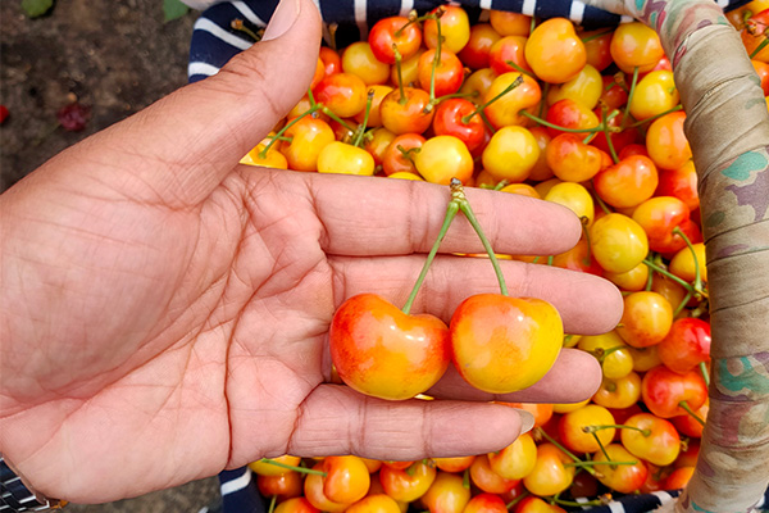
For a two-finger grasp, how wide is the red blushed cherry located at [387, 348]?
About 1.0 inches
From the image, estimate how long the cherry stem located at [478, 231] really is.
About 1.2 inches
